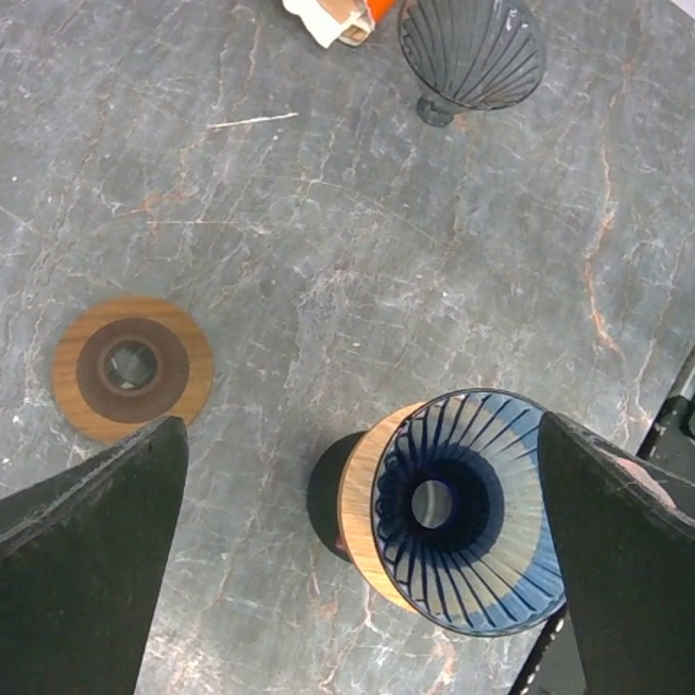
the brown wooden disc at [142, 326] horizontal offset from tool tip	left by 14.5 cm
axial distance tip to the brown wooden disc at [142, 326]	19.3 cm
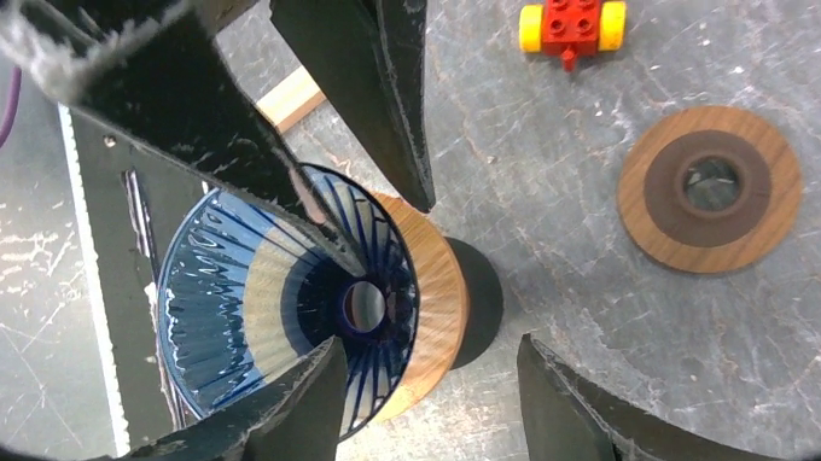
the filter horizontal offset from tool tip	left by 7.2 cm
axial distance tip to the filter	5.5 cm
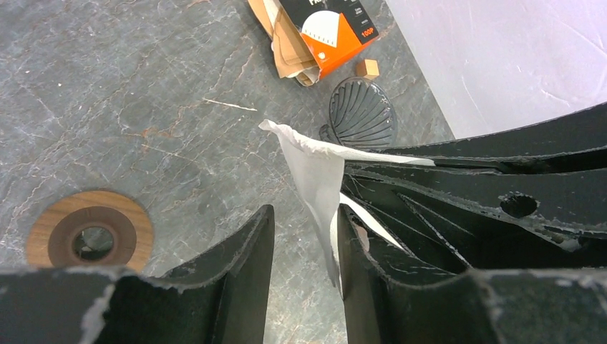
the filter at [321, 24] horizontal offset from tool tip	right by 2.2 cm
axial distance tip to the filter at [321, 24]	33.2 cm
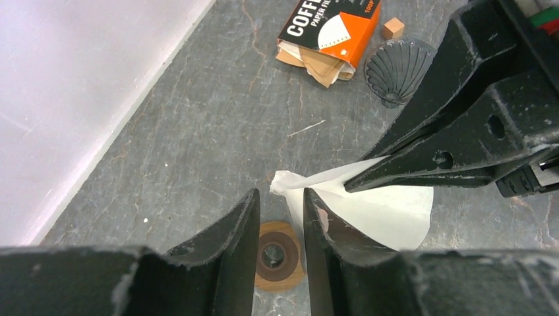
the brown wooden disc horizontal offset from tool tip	left by 0.5 cm
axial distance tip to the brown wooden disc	4.5 cm
